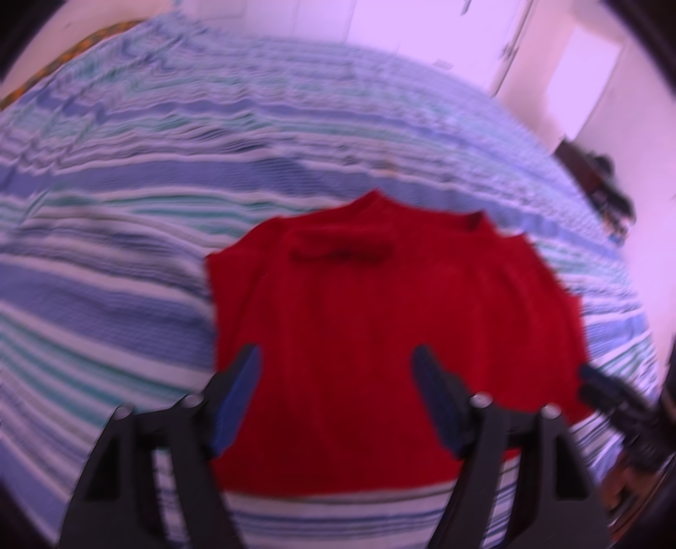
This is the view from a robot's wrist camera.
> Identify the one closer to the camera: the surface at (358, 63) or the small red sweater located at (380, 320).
small red sweater located at (380, 320)
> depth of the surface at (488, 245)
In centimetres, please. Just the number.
24.8
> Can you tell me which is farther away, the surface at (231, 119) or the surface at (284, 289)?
surface at (231, 119)
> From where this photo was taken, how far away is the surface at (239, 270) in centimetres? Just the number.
18.5
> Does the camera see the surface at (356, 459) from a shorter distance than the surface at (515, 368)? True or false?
True
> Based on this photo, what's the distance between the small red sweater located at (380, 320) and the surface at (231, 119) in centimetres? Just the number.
35.1
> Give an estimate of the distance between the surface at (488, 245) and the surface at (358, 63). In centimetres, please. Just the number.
81.3
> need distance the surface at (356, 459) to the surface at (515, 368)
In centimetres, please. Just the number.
15.0
